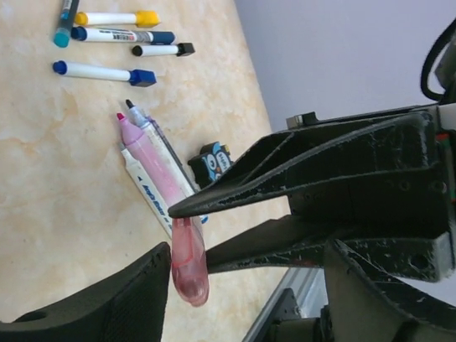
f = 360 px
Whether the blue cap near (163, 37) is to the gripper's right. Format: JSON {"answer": false}
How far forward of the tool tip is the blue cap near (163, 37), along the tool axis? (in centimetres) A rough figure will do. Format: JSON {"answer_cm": 29}
